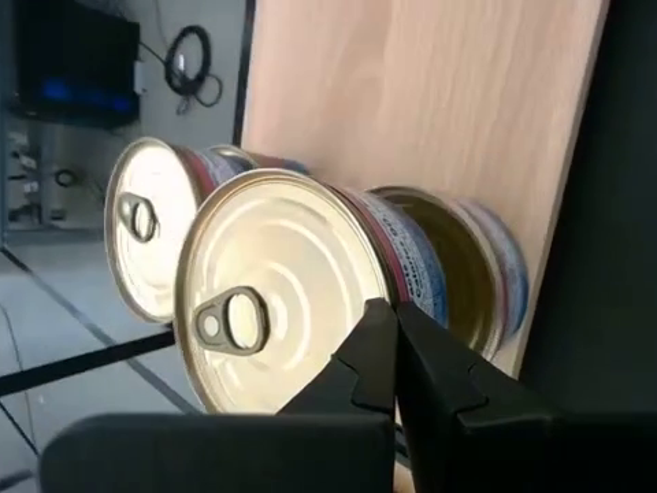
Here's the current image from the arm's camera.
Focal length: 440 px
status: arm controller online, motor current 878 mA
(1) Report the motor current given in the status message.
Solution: 878 mA
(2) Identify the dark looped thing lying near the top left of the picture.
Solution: a coiled black cable
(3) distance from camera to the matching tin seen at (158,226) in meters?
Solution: 0.213 m.
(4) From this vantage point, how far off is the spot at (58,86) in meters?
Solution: 1.909 m.
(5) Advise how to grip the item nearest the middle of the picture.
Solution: Grip it firmly around its sides and avoid pulling the ring tab.
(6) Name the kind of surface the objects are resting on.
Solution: a light wooden tabletop
